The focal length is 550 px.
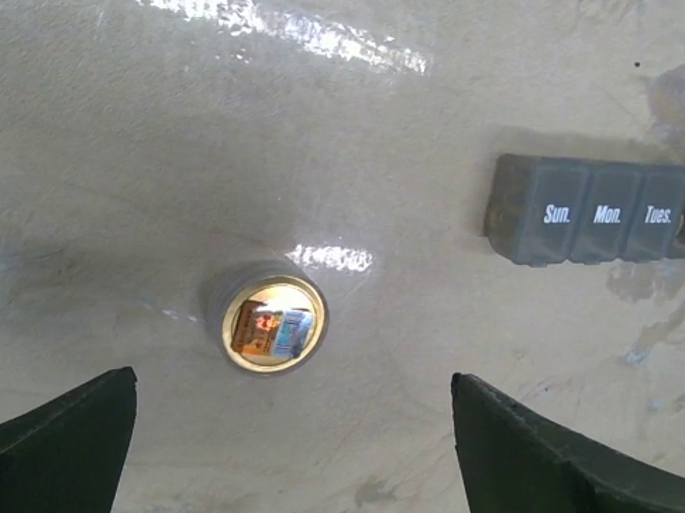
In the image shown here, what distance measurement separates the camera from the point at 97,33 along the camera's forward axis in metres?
0.147

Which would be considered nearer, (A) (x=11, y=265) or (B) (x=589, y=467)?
(B) (x=589, y=467)

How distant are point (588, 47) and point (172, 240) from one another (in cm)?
17.0

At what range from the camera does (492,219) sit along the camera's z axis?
218 millimetres

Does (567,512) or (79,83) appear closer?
(567,512)

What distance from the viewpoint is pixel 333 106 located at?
181mm

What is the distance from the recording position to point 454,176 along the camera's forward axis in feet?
0.686

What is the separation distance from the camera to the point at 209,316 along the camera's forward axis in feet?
0.604

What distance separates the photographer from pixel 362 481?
0.797ft

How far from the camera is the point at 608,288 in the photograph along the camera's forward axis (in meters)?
0.267

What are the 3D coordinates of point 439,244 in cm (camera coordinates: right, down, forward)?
(3.7, -0.4, 21.6)

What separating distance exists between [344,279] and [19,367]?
0.112m

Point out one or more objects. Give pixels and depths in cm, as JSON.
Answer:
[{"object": "small gold-rimmed cap", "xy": [274, 329], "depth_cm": 18.0}]

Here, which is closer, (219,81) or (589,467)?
(589,467)

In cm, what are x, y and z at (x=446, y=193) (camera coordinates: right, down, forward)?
(3.9, -2.3, 21.0)

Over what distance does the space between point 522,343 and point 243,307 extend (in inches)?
5.60

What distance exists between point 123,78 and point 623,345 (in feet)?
0.872

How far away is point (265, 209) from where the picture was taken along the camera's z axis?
0.182m
